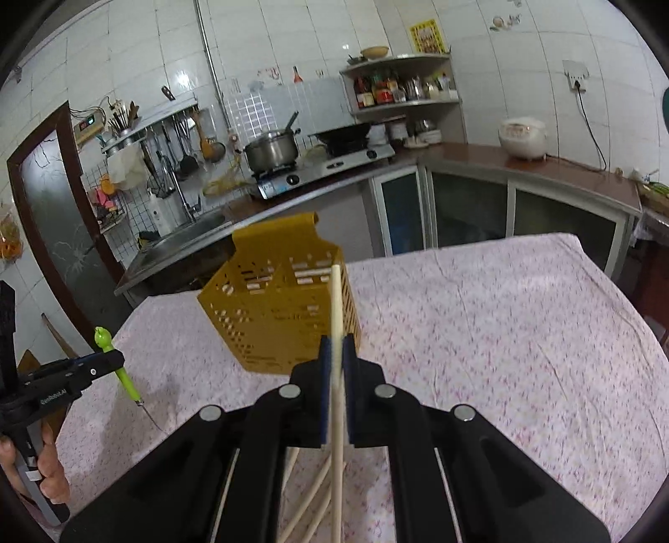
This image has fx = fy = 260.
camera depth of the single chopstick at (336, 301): 14 cm
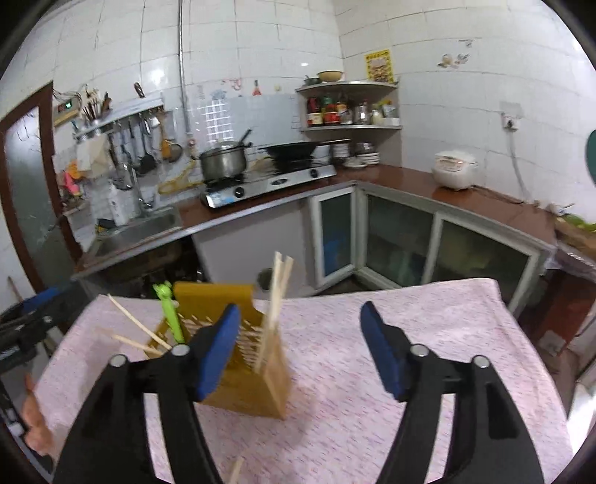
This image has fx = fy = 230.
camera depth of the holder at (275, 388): 21 cm
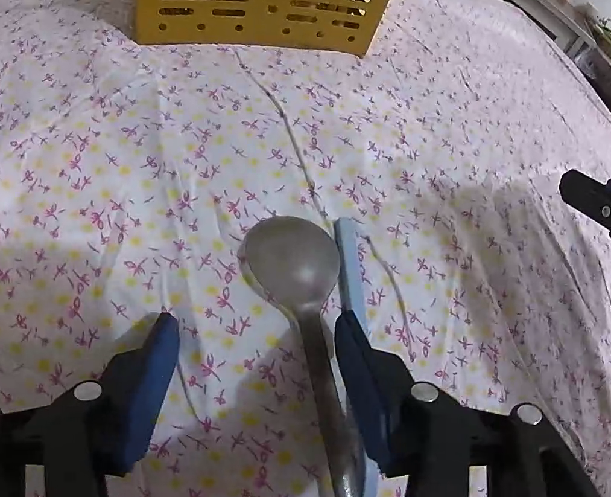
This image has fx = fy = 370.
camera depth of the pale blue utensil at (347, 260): 15 cm
